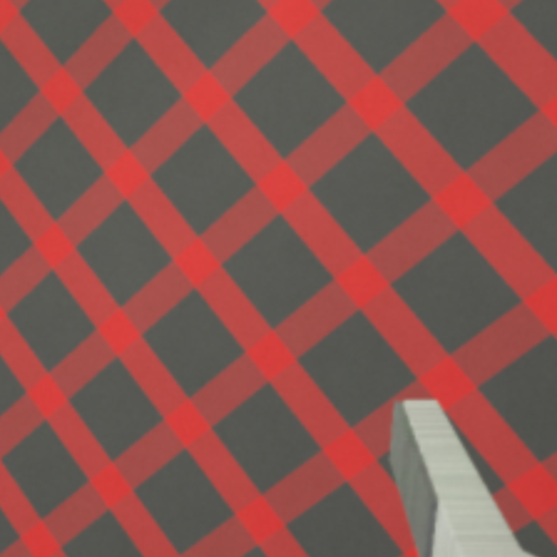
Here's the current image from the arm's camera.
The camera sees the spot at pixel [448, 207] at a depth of 0.189 m.
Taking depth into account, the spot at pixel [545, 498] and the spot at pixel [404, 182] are 0.084 m apart.
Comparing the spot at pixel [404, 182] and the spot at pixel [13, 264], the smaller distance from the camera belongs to the spot at pixel [404, 182].
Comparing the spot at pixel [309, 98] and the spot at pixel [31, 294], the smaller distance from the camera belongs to the spot at pixel [309, 98].
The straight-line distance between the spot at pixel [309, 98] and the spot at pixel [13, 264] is 0.105 m.
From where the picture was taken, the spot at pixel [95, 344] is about 0.222 m away.
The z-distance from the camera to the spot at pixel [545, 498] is 0.194 m.
